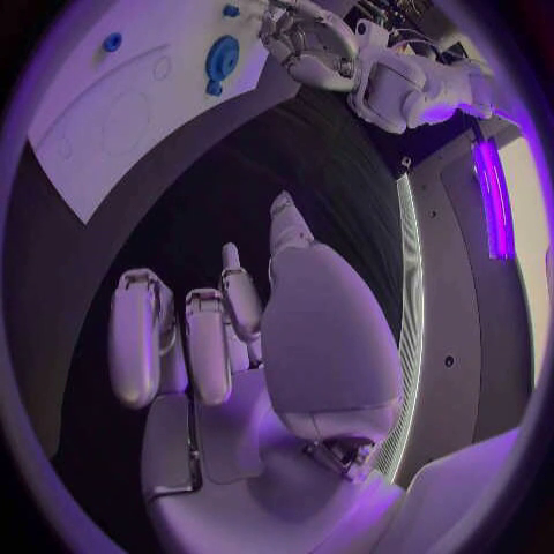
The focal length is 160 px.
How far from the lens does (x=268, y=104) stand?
0.373 m

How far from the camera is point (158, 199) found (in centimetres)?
24.2

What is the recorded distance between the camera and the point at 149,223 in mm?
233

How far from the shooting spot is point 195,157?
0.887 feet

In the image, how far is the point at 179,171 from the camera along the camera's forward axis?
0.248 metres

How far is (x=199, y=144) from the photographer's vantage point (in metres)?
0.250

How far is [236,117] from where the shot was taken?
0.293 metres

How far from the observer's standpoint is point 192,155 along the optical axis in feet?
0.834

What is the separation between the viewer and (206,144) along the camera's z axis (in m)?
0.273
